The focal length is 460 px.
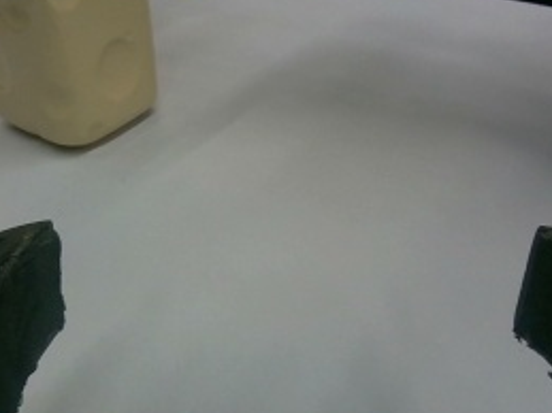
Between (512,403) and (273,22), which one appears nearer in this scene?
(512,403)

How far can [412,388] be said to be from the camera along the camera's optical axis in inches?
6.69

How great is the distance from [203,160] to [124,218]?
0.207 ft

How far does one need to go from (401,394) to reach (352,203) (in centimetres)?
10.7

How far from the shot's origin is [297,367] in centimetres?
17.2

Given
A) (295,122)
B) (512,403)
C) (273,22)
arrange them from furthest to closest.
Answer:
(273,22), (295,122), (512,403)

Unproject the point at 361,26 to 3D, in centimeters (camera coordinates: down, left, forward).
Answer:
(-17.0, -8.0, 45.0)

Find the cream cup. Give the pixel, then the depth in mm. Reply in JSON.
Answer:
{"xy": [58, 54], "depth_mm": 225}

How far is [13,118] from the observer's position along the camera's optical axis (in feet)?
0.875

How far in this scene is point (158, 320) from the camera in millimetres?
183

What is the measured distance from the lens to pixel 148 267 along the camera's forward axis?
0.204 meters

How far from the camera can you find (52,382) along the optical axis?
15.9 cm

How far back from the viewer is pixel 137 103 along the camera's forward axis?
28.3 cm

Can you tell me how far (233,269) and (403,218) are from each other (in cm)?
9.4

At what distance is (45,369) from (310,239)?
0.127m

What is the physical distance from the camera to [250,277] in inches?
8.02

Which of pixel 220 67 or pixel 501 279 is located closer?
pixel 501 279

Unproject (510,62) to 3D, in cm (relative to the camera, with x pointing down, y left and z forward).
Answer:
(-12.0, -19.5, 40.3)
